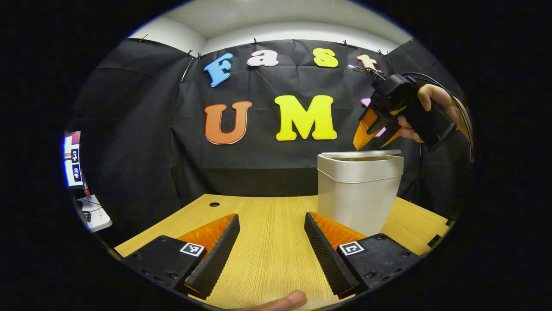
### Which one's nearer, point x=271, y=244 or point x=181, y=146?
point x=271, y=244

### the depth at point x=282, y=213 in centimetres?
52.1

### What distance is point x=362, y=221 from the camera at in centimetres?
25.2

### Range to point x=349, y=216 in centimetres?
25.3

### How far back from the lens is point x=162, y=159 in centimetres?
64.4

